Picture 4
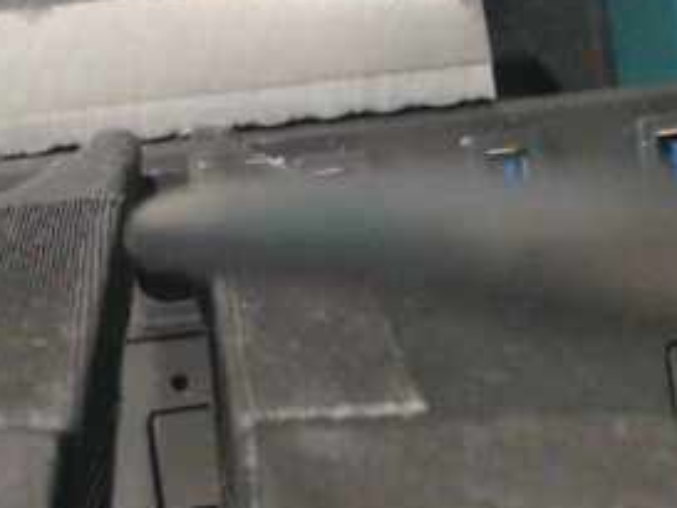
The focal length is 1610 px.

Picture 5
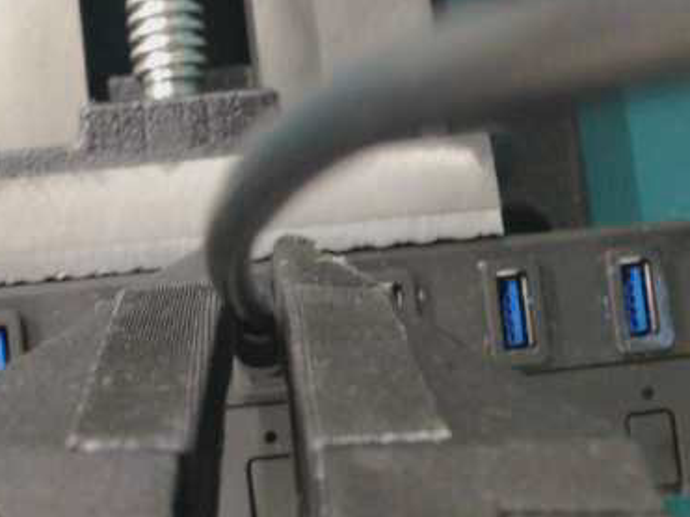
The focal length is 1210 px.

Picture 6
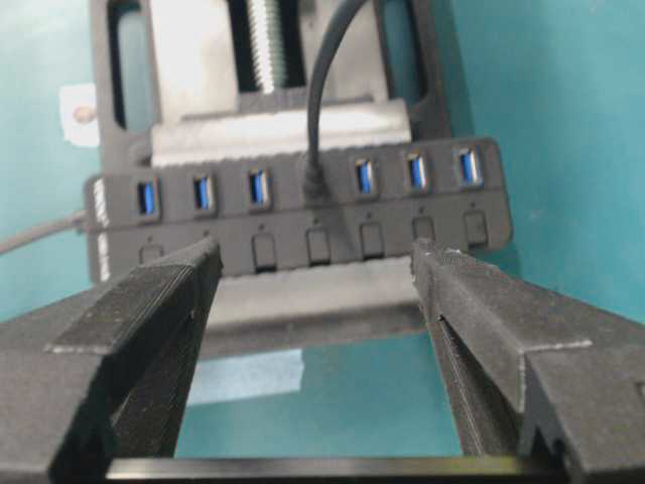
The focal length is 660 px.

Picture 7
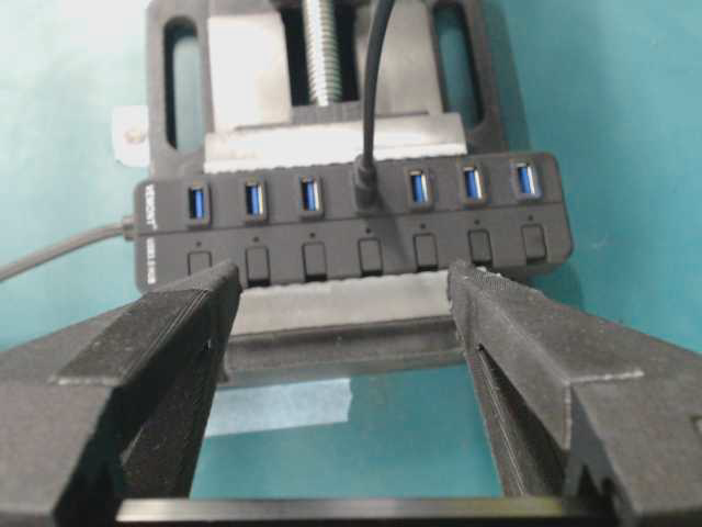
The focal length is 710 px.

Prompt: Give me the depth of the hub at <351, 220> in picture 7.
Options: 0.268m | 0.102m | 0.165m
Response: 0.268m

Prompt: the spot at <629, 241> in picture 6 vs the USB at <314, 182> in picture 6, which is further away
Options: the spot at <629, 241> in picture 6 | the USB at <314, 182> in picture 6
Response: the spot at <629, 241> in picture 6

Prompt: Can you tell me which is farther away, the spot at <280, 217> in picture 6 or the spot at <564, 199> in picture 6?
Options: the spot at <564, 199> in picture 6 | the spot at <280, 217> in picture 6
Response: the spot at <564, 199> in picture 6

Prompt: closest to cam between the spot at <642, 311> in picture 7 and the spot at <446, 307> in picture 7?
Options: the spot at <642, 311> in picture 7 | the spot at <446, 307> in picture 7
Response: the spot at <446, 307> in picture 7

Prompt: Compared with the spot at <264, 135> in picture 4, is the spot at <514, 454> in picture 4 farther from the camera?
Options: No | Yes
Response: No

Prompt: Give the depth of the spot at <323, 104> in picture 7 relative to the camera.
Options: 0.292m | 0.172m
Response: 0.292m

